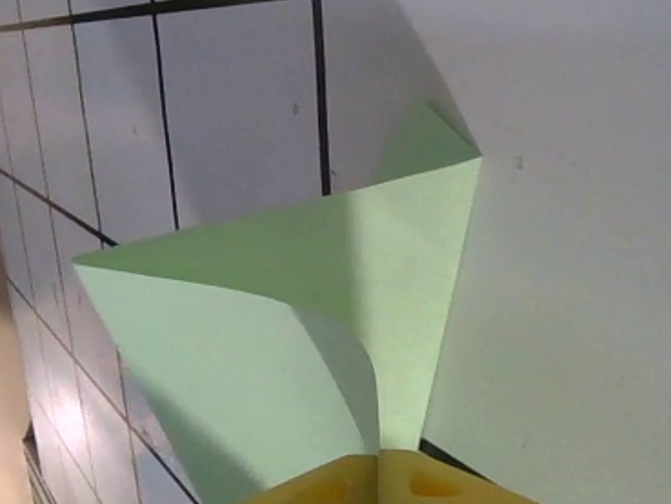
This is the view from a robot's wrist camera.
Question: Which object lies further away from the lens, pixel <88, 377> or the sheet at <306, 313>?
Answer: Pixel <88, 377> is deeper.

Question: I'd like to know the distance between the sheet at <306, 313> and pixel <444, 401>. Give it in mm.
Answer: Estimated: 39mm.

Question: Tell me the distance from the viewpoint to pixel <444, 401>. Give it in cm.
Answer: Close to 15.2cm.

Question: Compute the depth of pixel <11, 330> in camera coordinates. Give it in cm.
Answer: I'd say 71.6cm.

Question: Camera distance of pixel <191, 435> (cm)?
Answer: That's 15.7cm.

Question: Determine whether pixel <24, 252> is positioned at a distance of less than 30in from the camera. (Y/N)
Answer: Y

